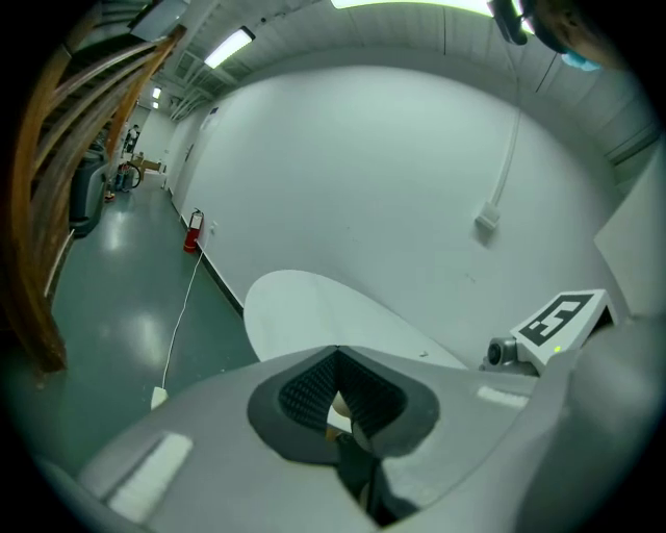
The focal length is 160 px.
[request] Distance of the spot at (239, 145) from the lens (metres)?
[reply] 1.095
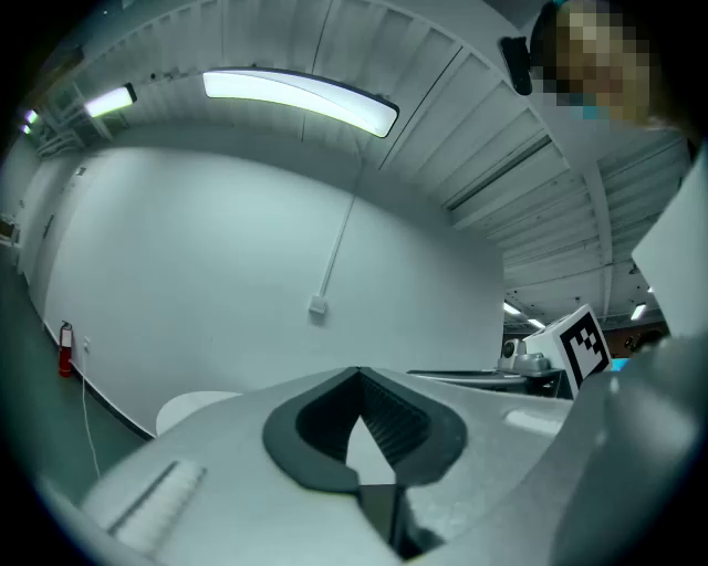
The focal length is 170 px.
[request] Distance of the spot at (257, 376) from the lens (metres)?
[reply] 0.767
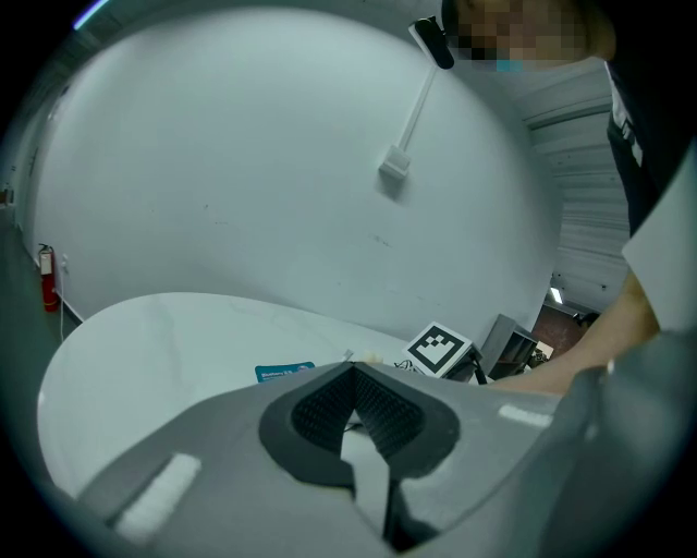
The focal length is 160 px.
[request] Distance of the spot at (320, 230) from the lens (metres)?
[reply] 0.495
